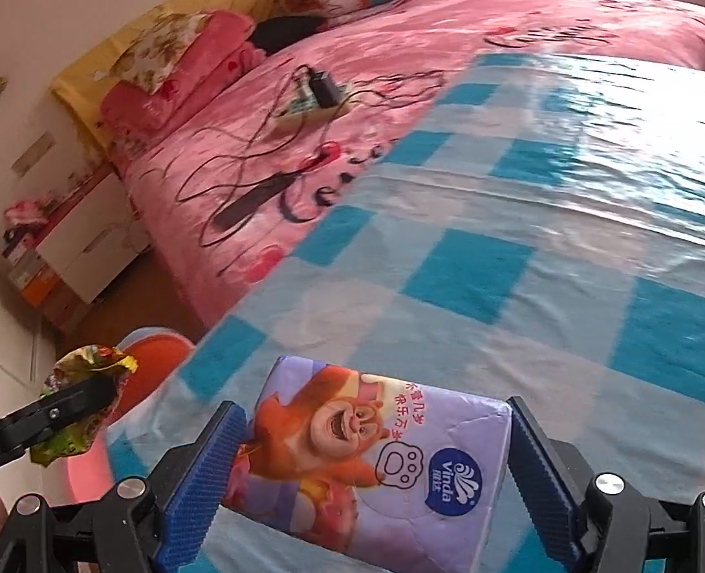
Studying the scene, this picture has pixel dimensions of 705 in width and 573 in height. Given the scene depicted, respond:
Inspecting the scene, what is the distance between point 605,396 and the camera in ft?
0.432

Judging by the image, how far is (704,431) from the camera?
0.331 ft

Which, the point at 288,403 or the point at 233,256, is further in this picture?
the point at 233,256

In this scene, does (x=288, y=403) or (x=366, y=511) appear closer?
(x=366, y=511)

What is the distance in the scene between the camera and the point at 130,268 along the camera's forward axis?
5.795 feet

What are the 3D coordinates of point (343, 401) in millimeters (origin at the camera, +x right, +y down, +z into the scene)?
(-3, 32, 107)

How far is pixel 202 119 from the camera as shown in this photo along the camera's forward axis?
4.144ft

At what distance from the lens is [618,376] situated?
0.135 m

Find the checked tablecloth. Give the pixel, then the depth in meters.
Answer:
(632, 262), 0.165 meters

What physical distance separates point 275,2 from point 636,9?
71.38 inches

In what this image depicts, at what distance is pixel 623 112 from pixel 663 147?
0.200 feet

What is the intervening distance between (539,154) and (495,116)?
0.082 metres

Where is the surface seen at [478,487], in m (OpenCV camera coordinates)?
(0.030, 0.048, 0.083)

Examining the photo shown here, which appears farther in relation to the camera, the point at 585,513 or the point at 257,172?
the point at 257,172

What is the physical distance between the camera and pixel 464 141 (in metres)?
0.298

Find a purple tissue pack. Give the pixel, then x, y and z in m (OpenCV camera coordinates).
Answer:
[373, 469], at (0.005, 0.046, 0.092)

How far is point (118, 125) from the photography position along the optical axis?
1.427 metres

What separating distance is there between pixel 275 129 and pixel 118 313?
3.992ft

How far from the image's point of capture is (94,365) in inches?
7.14
